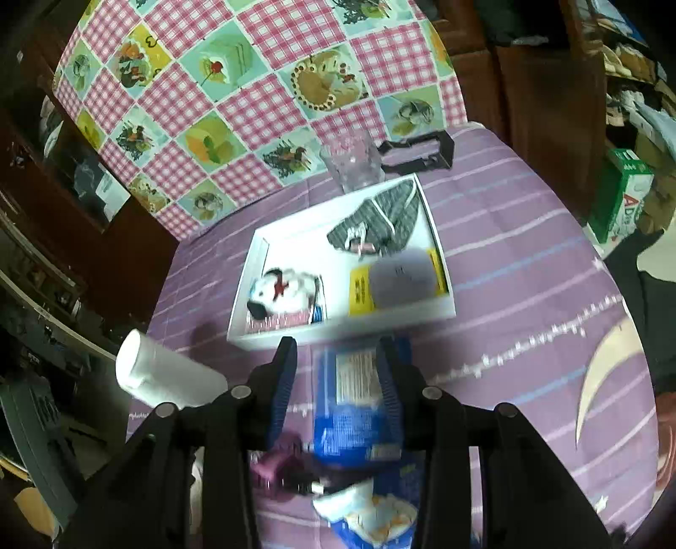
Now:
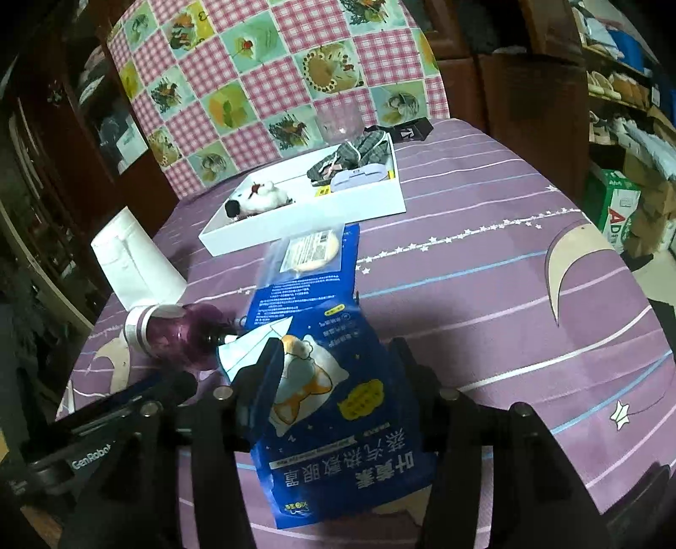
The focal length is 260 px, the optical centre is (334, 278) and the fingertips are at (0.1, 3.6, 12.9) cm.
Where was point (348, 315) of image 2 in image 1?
[420, 474]
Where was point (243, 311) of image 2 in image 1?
[307, 435]
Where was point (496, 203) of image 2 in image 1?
[546, 297]
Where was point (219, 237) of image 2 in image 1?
[251, 340]
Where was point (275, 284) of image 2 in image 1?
[335, 416]
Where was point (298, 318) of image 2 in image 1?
[378, 479]
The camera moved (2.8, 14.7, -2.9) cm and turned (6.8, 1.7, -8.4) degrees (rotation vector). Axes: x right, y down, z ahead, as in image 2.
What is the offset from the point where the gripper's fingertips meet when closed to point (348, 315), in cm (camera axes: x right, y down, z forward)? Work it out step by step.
In image 1: (420, 474)
Lens distortion: too large to triangulate
Depth ≈ 15.8 cm
Right of the camera = (x - centre x) · depth / focal length = (348 - 334) · 15.8 / 260 = 0.9 cm
Down from the camera = (y - centre y) · depth / focal length = (315 - 278) · 15.8 / 260 = 2.2 cm
Offset = (right, down, depth) - fingertips = (0.9, 2.2, 15.8) - (0.1, 3.6, 12.9) = (0.8, -1.4, 2.9) cm
Is that point where the fingertips would close? no
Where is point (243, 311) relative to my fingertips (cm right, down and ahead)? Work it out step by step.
In image 1: (307, 435)
Lens distortion: too large to triangulate
Depth ≈ 23.7 cm
Right of the camera ≈ -8.7 cm
Down from the camera ≈ 3.1 cm
Offset = (right, down, depth) - fingertips = (-8.7, 3.1, 23.7) - (0.1, 3.6, 12.9) = (-8.8, -0.5, 10.8) cm
Is that point where the fingertips would close? no
